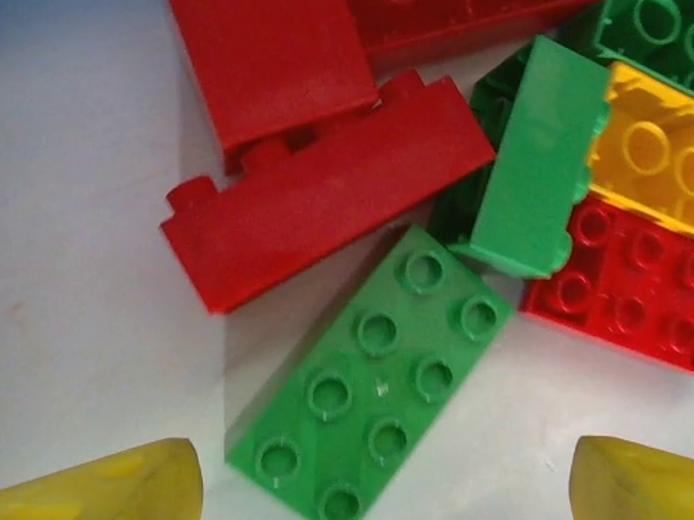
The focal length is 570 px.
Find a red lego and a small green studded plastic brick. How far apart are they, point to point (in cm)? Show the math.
Red lego: pixel (644, 288), depth: about 13.7 cm
Small green studded plastic brick: pixel (341, 426), depth: about 11.8 cm
Gap across the image: about 7.7 cm
Depth gap = 13.7 - 11.8 = 1.9 cm
Total distance = sqrt(gap across the image^2 + depth gap^2) = sqrt(7.7^2 + 1.9^2) = 7.9 cm
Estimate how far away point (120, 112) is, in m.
0.127
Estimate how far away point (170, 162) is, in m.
0.129
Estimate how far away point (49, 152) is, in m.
0.123
